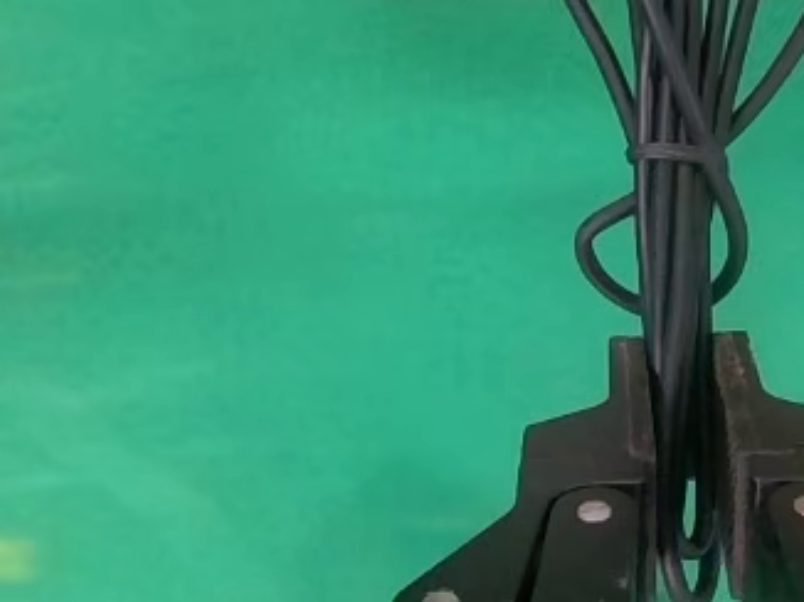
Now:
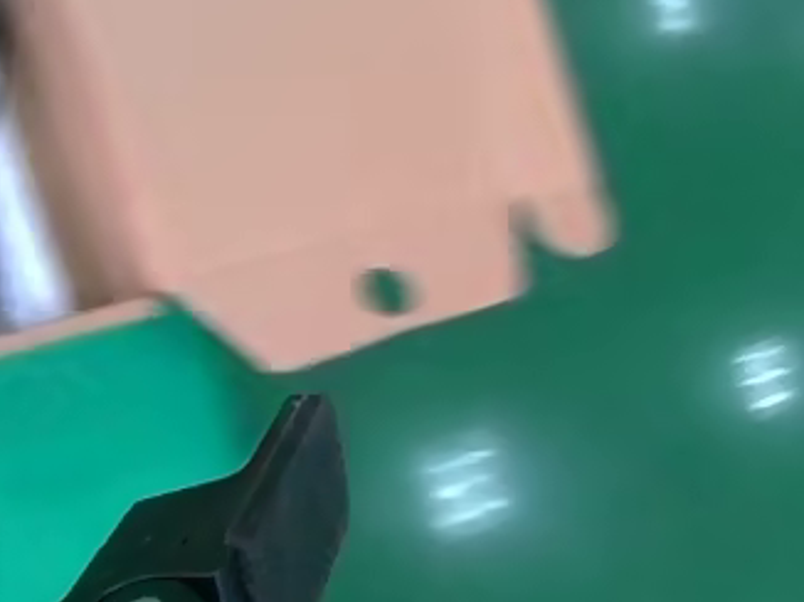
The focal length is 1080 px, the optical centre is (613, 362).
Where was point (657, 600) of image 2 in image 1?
out of view
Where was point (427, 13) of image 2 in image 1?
out of view
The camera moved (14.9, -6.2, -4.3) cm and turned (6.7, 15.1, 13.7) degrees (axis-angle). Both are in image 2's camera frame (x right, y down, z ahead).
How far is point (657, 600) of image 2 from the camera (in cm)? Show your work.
Same point in image 1: out of view, so can't triangulate
Estimated depth: about 57.4 cm
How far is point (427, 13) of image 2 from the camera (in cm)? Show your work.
Same point in image 1: out of view, so can't triangulate
Estimated depth: about 48.6 cm
